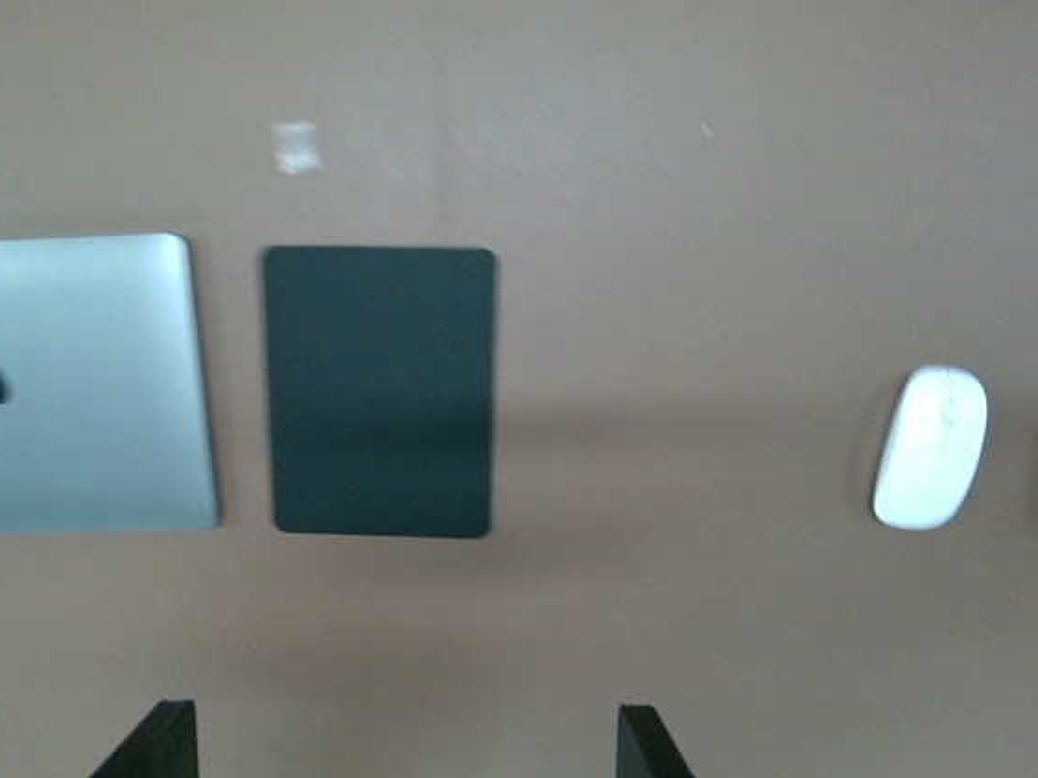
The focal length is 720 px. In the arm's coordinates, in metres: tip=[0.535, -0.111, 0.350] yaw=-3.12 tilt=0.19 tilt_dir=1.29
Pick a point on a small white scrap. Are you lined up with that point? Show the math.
Small white scrap: at (294, 139)
Where the gripper would land: (467, 404)
Error right in the picture: about -0.111 m
Error up in the picture: about 0.177 m
Picture right, in the arm's axes = (cos(yaw), sin(yaw)) = (cos(-3.12), sin(-3.12)) = (-1.000, -0.022)
Picture up, in the arm's axes = (-sin(yaw), cos(yaw)) = (0.022, -1.000)
Move = error right * picture right + error up * picture up = -0.111 * (-1.000, -0.022) + 0.177 * (0.022, -1.000) = (0.115, -0.175) m
New position = tip + move = (0.535, -0.111) + (0.115, -0.175) = (0.650, -0.286) m
Length of the move = sqrt(0.115^2 + (-0.175)^2) = 0.209 m
Lined up (within 0.02 m)? 0.209 >= 0.02, so no
